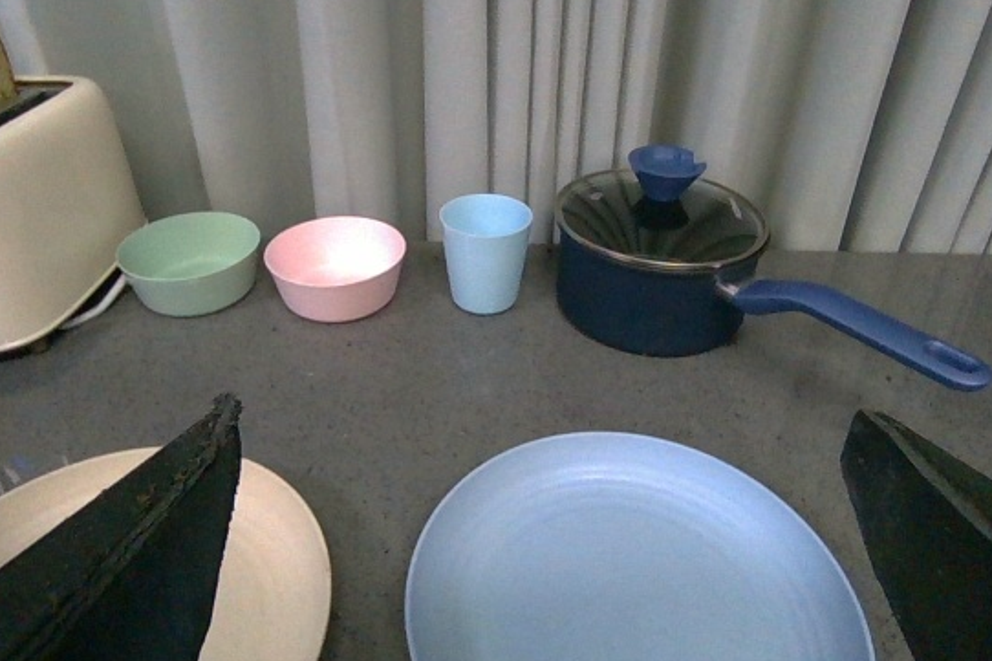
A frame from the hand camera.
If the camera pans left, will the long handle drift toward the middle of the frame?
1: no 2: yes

1

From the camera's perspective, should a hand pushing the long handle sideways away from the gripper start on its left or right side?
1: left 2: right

1

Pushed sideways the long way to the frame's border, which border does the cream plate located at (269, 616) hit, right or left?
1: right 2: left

1

